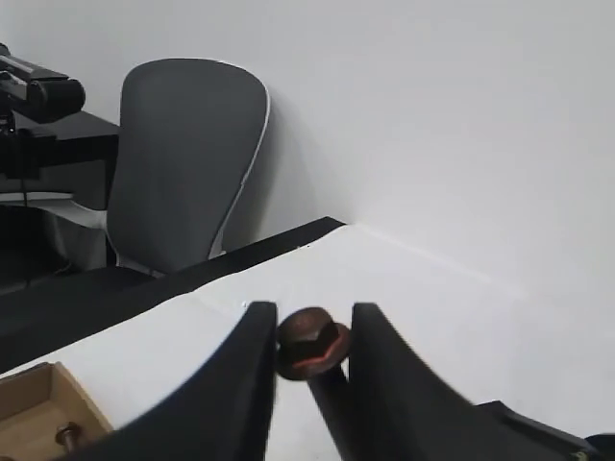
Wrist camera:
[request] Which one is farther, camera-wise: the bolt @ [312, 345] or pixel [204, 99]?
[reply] Pixel [204, 99].
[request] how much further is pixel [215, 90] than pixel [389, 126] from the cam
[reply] 17.2 cm.
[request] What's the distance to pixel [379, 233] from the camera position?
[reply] 91.0 cm.
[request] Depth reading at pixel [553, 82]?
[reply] 67.8 cm.
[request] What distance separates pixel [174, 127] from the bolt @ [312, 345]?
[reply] 102.6 cm.
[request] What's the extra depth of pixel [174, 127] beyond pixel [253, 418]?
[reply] 98.5 cm.
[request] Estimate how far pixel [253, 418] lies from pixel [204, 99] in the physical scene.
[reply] 100.9 cm.
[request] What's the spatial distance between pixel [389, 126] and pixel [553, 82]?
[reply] 26.6 cm.
